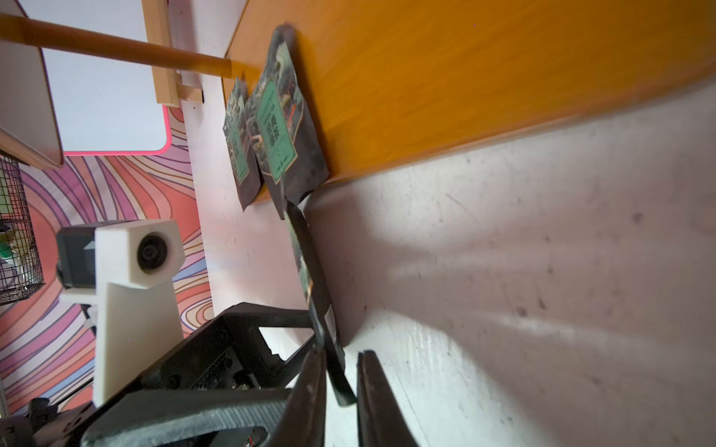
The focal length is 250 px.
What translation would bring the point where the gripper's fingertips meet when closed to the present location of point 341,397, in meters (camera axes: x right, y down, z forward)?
(-0.002, 0.011, 0.000)

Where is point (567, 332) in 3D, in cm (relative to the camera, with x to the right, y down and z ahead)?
(6.0, 2.7, 6.7)

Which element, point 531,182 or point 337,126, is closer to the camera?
point 531,182

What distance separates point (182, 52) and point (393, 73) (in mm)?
213

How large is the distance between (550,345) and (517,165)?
4.8 cm

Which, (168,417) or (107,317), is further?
(107,317)

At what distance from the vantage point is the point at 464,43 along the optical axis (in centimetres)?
6.9

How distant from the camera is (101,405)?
11.9 cm

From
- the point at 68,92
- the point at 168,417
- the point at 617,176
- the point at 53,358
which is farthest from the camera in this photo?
the point at 53,358

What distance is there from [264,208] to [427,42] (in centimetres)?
19.5

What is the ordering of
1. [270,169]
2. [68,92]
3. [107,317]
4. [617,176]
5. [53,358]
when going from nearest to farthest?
[617,176] → [107,317] → [270,169] → [68,92] → [53,358]

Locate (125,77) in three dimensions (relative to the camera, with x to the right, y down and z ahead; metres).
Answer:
(-0.307, -0.190, 0.349)

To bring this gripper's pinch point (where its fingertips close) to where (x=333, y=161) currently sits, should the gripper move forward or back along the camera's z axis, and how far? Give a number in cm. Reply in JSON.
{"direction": "forward", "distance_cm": 3.0}

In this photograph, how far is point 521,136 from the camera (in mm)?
70

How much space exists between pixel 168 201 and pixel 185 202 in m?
0.034

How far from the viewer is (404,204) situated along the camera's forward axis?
4.15 inches

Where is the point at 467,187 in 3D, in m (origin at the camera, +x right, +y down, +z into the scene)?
(0.040, -0.011, 0.084)

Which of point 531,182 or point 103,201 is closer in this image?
point 531,182

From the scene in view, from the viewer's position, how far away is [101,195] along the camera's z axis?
54.6cm

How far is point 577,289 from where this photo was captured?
0.064 meters

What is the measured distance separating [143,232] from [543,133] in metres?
0.170

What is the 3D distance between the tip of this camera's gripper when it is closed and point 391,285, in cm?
3.9

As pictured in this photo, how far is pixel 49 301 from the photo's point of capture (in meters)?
0.502

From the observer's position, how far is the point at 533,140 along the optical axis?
67 millimetres

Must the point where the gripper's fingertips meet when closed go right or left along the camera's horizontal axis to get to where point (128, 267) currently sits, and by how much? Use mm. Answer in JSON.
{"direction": "left", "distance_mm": 107}

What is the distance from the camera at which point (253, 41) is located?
185 millimetres

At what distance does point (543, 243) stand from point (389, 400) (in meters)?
0.058
